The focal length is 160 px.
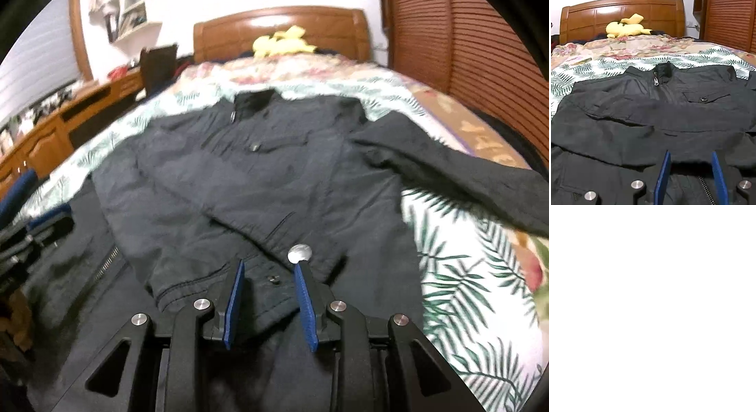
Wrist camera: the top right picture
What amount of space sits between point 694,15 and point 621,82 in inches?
72.64

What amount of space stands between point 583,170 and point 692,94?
0.286 m

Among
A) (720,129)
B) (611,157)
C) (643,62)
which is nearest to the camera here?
(611,157)

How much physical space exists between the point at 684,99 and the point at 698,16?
1.861 m

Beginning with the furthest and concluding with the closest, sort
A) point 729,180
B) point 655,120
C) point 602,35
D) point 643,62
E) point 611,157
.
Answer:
1. point 602,35
2. point 643,62
3. point 655,120
4. point 611,157
5. point 729,180

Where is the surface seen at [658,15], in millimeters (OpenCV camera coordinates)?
(6, -992, 1656)

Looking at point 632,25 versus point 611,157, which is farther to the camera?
point 632,25

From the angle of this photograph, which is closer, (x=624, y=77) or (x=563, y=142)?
(x=563, y=142)

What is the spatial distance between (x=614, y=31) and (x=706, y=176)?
156.7 centimetres

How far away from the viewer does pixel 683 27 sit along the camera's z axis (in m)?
1.787

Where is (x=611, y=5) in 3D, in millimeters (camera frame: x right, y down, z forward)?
(-533, -1072, 1524)

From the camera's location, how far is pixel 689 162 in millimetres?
166

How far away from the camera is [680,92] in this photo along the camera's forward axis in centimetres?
38.2

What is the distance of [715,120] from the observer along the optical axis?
24.9 cm

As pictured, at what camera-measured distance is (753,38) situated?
0.884m

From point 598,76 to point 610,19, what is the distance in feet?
4.265

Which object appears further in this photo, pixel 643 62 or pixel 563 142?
pixel 643 62

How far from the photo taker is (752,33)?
0.884 m

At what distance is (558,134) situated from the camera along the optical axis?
0.237 metres

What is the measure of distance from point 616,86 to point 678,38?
1.431m

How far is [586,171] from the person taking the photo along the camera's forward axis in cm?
18.1

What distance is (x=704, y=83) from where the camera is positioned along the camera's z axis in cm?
42.7

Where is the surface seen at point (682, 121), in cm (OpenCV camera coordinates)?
(4.9, 3.3, 27.0)
